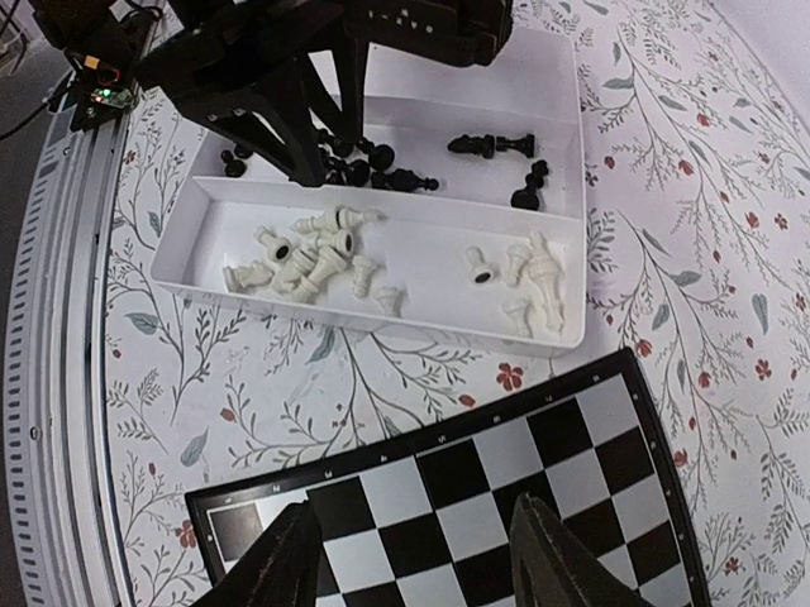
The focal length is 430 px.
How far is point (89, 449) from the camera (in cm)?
24.1
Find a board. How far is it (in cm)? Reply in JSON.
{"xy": [411, 506], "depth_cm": 21.3}
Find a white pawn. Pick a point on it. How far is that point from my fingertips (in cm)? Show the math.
Where the fingertips would meet: at (412, 521), depth ≈ 9.3 cm
White pawn: at (519, 253), depth ≈ 26.3 cm
Forward = object depth − fingertip depth = 26.3 − 9.3 = 17.0 cm
Right of the fingertips ≈ 6.9 cm
Down from the fingertips ≈ -8.2 cm
Distance = √(forward² + right² + down²) = √(17.0² + 6.9² + (-8.2)²) = 20.1 cm
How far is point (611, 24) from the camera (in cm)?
35.3
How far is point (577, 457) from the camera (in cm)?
21.7
